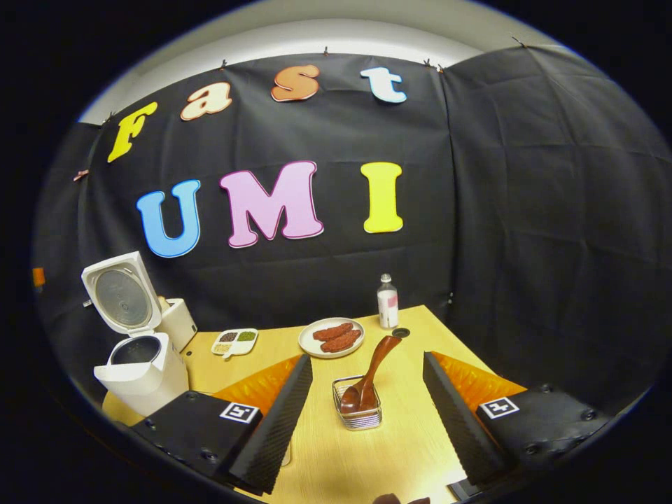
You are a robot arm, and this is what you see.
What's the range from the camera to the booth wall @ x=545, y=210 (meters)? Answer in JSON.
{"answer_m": 0.46}

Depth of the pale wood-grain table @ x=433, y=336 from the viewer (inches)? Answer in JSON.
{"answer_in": 21}

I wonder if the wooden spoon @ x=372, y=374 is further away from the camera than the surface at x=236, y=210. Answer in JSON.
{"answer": false}

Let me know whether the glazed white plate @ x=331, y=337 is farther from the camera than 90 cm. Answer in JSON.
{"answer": false}

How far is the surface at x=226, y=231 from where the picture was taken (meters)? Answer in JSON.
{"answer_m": 0.75}

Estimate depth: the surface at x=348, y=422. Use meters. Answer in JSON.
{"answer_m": 0.27}

